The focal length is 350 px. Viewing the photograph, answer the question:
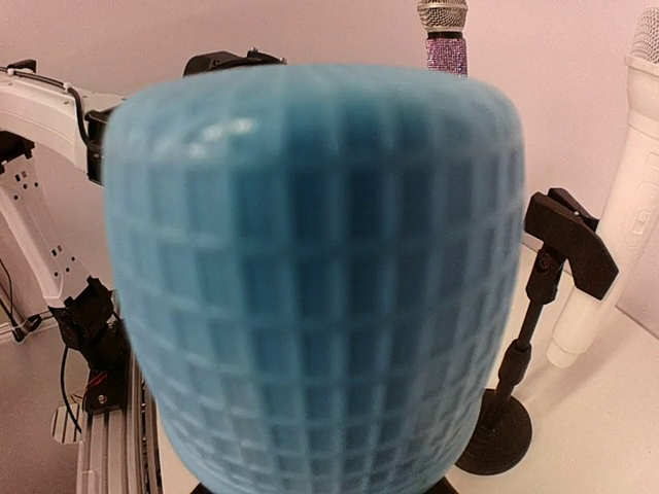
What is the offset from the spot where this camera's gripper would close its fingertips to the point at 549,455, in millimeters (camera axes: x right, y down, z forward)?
(251, 177, 194)

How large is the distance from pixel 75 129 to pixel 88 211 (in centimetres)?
39.1

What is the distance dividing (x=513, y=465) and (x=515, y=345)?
159mm

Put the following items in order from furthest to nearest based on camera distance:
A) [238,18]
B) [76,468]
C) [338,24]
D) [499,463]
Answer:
1. [338,24]
2. [238,18]
3. [76,468]
4. [499,463]

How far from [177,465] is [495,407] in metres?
0.362

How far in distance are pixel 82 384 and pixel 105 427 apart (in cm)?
11.1

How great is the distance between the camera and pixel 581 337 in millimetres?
183

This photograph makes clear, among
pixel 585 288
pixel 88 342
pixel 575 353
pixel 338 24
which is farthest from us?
pixel 338 24

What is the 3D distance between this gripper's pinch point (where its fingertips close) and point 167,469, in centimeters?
37.1

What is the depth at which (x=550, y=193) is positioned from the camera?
0.204m

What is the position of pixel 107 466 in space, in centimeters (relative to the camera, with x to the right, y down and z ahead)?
(-26.5, 27.1, 32.4)

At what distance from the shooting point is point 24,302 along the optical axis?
1.832 feet

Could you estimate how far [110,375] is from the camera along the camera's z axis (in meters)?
0.444

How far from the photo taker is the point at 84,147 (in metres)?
0.229

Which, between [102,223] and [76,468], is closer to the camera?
[76,468]

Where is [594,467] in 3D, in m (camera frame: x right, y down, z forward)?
(0.299, 0.242, 0.255)

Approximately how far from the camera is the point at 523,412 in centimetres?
32.9

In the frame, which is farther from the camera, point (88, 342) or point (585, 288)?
point (88, 342)

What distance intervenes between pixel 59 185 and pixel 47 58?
0.739 feet

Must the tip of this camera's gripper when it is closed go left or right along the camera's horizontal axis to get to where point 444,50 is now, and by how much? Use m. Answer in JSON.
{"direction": "right", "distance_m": 0.117}

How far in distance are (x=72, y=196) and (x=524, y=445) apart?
0.763 metres

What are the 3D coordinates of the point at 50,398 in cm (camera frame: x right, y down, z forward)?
(-43.3, 24.1, 41.4)

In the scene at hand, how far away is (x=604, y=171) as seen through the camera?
434 mm

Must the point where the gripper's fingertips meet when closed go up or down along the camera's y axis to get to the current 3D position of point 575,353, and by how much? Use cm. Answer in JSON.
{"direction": "down", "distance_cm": 2.1}

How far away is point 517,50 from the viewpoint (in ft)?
1.682

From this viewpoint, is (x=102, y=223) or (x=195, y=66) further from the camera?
(x=102, y=223)

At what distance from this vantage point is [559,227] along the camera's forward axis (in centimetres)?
18.4
